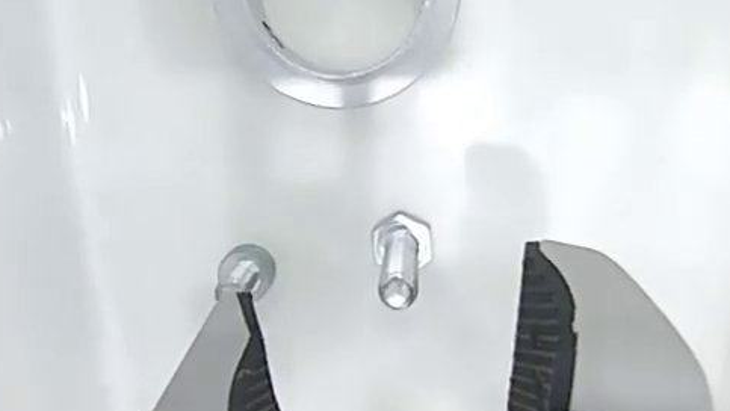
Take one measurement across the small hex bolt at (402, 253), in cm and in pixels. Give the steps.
True size ≈ 2.4 cm
Opposite edges: (402, 212), (402, 309)
Size in the image = 309 - 212 = 97 px
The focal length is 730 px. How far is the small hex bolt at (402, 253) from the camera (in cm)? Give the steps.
Distance = focal length × true size / size in the image = 730 × 2.4 / 97 = 18.1 cm
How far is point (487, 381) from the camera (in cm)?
19.2
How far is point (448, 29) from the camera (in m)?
0.152
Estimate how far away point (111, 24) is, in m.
0.159
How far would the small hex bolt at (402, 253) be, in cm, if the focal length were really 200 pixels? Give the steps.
Distance = focal length × true size / size in the image = 200 × 2.4 / 97 = 4.9 cm
